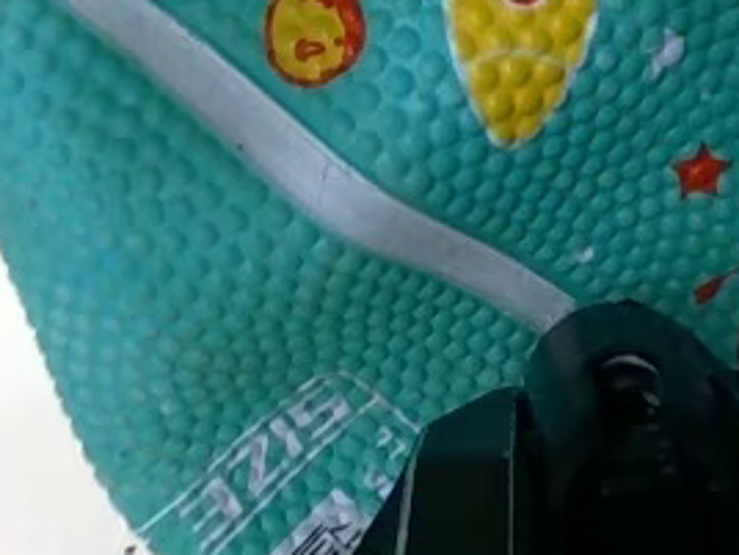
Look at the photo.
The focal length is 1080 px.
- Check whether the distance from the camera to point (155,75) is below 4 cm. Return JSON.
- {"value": false}
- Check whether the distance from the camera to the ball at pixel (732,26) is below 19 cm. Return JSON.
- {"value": true}
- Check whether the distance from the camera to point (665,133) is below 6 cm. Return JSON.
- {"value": false}
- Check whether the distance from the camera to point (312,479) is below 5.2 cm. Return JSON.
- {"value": false}
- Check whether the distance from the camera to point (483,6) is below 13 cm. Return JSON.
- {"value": true}
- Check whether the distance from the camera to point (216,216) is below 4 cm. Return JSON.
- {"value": false}
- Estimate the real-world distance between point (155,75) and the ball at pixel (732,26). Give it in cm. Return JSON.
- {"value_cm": 5.1}
